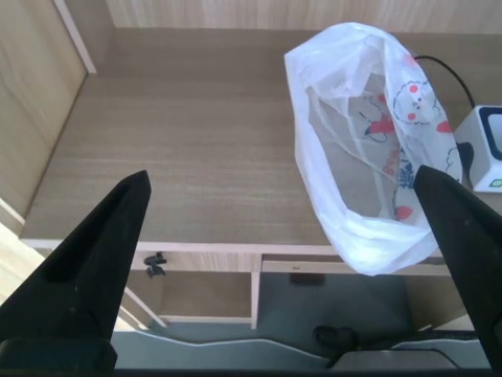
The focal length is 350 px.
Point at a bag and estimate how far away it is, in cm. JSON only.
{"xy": [369, 147], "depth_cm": 53.8}
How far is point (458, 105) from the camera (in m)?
0.60
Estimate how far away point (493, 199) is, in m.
0.49
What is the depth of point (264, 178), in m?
0.51
